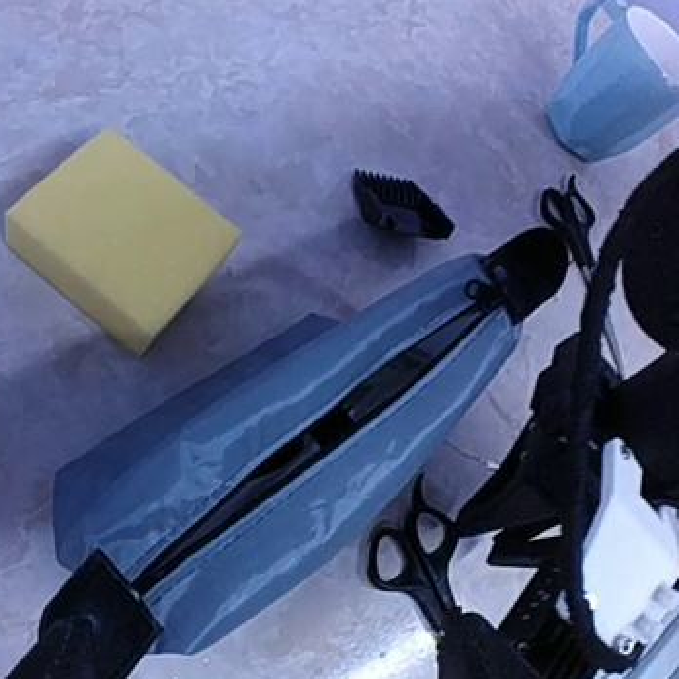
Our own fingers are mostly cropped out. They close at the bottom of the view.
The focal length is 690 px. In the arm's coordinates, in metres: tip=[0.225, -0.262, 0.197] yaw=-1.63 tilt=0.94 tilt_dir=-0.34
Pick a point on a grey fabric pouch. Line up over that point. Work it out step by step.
Grey fabric pouch: at (137, 494)
Where the gripper would land: (151, 631)
Gap right in the image ≈ -0.004 m
Gap up in the image ≈ 0.038 m
Image right, in the arm's axes = (cos(yaw), sin(yaw)) = (cos(-1.63), sin(-1.63)) = (-0.059, -0.998)
Image up, in the arm's axes = (-sin(yaw), cos(yaw)) = (0.998, -0.059)
Move = gap right × image right + gap up × image up = -0.004 × (-0.059, -0.998) + 0.038 × (0.998, -0.059) = (0.038, 0.002) m
Target = tip + move = (0.225, -0.262) + (0.038, 0.002) = (0.263, -0.260) m
Distance to move = √(0.038² + 0.002²) = 0.038 m
Lined up already (within 0.02 m)? 0.038 ≥ 0.02, so no
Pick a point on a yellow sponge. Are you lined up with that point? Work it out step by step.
Yellow sponge: at (125, 240)
Where the gripper would land: (151, 631)
Gap right in the image ≈ -0.002 m
Gap up in the image ≈ 0.157 m
Image right, in the arm's axes = (cos(yaw), sin(yaw)) = (cos(-1.63), sin(-1.63)) = (-0.059, -0.998)
Image up, in the arm's axes = (-sin(yaw), cos(yaw)) = (0.998, -0.059)
Move = gap right × image right + gap up × image up = -0.002 × (-0.059, -0.998) + 0.157 × (0.998, -0.059) = (0.157, -0.007) m
Target = tip + move = (0.225, -0.262) + (0.157, -0.007) = (0.382, -0.269) m
Distance to move = √(0.157² + (-0.007)²) = 0.157 m
Lined up (within 0.02 m)? 0.157 ≥ 0.02, so no
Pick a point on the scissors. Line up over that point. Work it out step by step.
Scissors: at (566, 211)
Where the gripper would land: (151, 631)
Gap right in the image ≈ 0.301 m
Gap up in the image ≈ 0.253 m
Image right, in the arm's axes = (cos(yaw), sin(yaw)) = (cos(-1.63), sin(-1.63)) = (-0.059, -0.998)
Image up, in the arm's axes = (-sin(yaw), cos(yaw)) = (0.998, -0.059)
Move = gap right × image right + gap up × image up = 0.301 × (-0.059, -0.998) + 0.253 × (0.998, -0.059) = (0.235, -0.315) m
Target = tip + move = (0.225, -0.262) + (0.235, -0.315) = (0.460, -0.577) m
Distance to move = √(0.235² + (-0.315)²) = 0.393 m
Lined up already (within 0.02 m)? 0.393 ≥ 0.02, so no
